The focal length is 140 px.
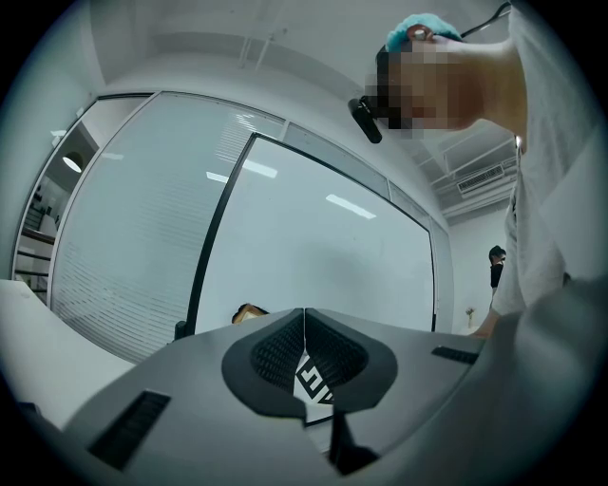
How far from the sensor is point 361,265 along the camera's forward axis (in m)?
0.458

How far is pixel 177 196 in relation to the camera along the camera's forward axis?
1.661 feet

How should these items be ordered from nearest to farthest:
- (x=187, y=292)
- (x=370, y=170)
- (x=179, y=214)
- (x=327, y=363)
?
1. (x=327, y=363)
2. (x=187, y=292)
3. (x=179, y=214)
4. (x=370, y=170)

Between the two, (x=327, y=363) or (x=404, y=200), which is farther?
(x=404, y=200)

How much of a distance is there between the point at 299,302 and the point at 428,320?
86.6 cm

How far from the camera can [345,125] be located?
3.955 ft

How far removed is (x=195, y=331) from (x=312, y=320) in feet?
0.974

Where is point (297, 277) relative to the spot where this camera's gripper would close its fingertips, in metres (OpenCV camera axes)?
(-0.025, 0.035, 0.245)

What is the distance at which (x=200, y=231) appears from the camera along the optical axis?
52.8 cm

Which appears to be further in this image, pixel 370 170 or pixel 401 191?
pixel 401 191

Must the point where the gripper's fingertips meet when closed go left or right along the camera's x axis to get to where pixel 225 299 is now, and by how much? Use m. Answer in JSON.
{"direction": "left", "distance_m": 0.176}

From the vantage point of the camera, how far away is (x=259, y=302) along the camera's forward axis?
0.990 feet

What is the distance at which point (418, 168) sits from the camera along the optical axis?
198.9cm

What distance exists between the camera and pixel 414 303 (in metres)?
0.575

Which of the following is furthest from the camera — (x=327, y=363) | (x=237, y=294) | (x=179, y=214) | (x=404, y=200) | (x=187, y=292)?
(x=404, y=200)

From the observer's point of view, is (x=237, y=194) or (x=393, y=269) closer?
(x=237, y=194)

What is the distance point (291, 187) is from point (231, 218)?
191 mm

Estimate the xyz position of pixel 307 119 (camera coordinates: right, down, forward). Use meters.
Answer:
(0.023, -1.039, 0.984)

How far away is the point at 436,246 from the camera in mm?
1667

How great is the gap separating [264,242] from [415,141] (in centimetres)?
278.5

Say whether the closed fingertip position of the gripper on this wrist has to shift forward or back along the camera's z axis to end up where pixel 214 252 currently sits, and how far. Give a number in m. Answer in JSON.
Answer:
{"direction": "forward", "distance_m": 0.171}

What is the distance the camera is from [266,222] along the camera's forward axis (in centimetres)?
34.9

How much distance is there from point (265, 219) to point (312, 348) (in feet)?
1.010

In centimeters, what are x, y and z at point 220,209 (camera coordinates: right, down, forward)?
(-19.5, -7.8, 30.2)

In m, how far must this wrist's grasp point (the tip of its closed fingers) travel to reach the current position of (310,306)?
0.267

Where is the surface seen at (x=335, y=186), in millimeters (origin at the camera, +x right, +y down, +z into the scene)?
(111, -199, 482)

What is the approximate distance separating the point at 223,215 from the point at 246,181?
0.112 metres
